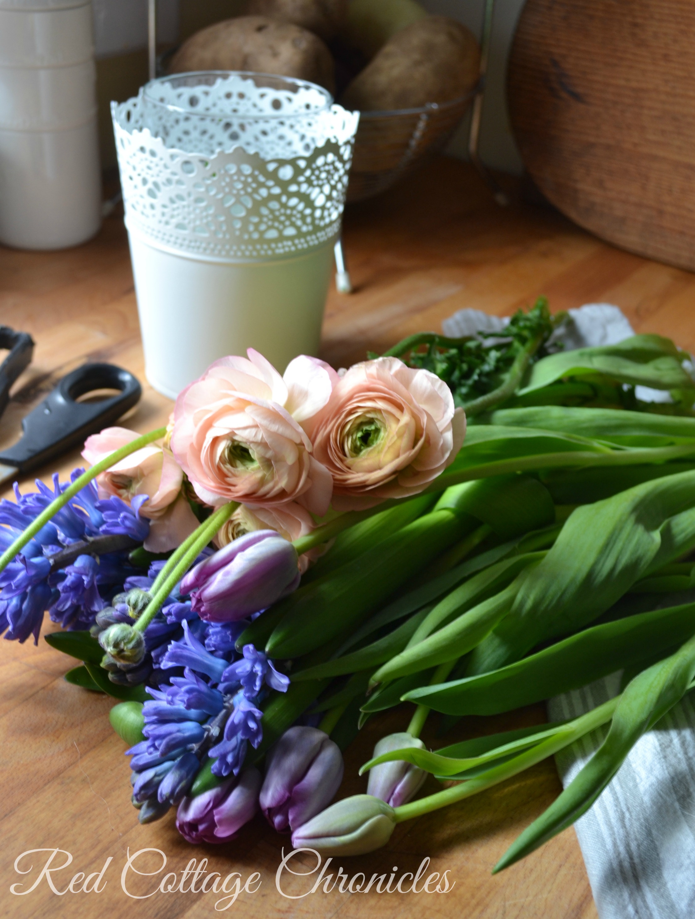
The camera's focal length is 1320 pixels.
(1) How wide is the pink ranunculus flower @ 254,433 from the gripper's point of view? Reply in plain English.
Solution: For the pink ranunculus flower @ 254,433, the width is 6.9 cm.
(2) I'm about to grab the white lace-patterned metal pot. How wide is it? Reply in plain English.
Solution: From the image, the width of the white lace-patterned metal pot is estimated at 11.3 cm.
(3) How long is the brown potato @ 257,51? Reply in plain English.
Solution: At full length, the brown potato @ 257,51 measures close to 9.8 cm.
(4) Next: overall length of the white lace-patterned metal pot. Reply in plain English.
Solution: In the real world, the longest dimension of the white lace-patterned metal pot is about 17.3 cm.
